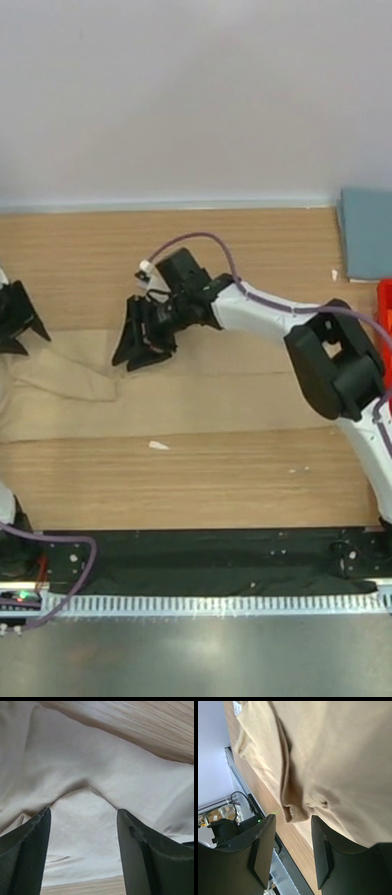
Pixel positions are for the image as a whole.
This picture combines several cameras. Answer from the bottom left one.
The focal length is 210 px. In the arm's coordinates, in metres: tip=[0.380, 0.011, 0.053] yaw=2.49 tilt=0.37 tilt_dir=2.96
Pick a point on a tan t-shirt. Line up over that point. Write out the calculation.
Tan t-shirt: pixel (79, 761)
Spot straight below the gripper: (74, 787)
Gap right in the picture ≈ 0.003 m
Gap up in the picture ≈ 0.024 m
Picture right, in the arm's axes = (cos(yaw), sin(yaw)) = (cos(2.49), sin(2.49)) = (-0.795, 0.606)
Picture up, in the arm's axes = (-sin(yaw), cos(yaw)) = (-0.606, -0.795)
Move = gap right * picture right + gap up * picture up = 0.003 * (-0.795, 0.606) + 0.024 * (-0.606, -0.795) = (-0.017, -0.017) m
New position = tip + move = (0.380, 0.011) + (-0.017, -0.017) = (0.363, -0.006) m
Distance to move = sqrt((-0.017)^2 + (-0.017)^2) = 0.024 m
Lined up to begin with (within 0.02 m)? 0.024 >= 0.02, so no
